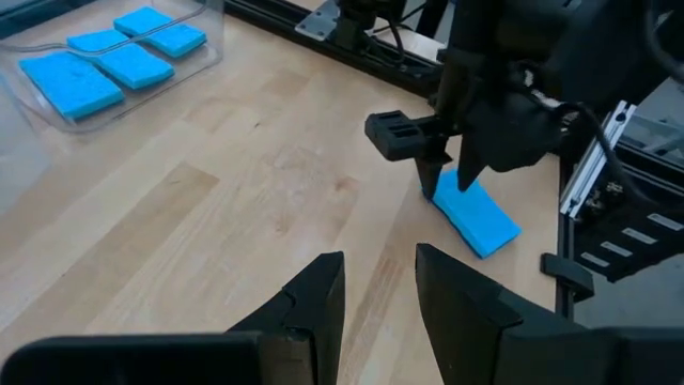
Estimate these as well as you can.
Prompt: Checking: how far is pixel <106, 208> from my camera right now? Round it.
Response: Approximately 13 in.

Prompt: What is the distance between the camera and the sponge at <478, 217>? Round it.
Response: Roughly 15 in.

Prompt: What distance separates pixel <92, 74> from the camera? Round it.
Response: Around 16 in.

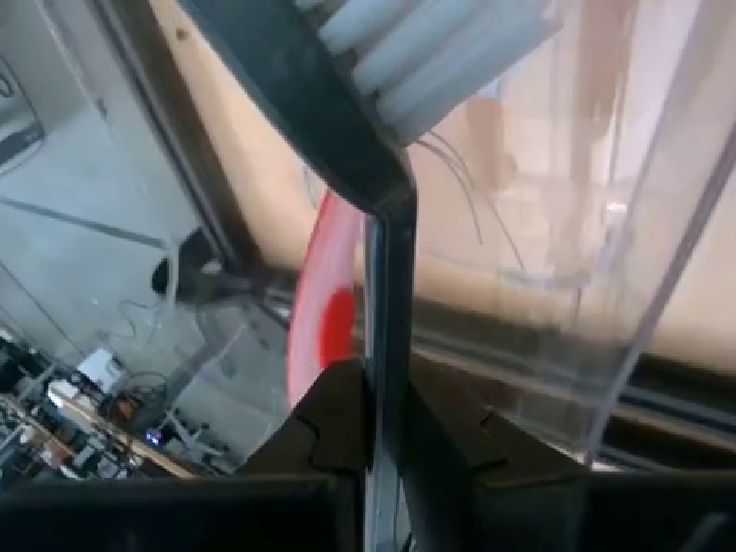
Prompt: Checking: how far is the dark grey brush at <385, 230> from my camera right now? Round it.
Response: Approximately 3 in.

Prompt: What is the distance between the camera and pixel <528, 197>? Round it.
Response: Roughly 8 in.

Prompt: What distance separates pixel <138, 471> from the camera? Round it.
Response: Around 89 in.

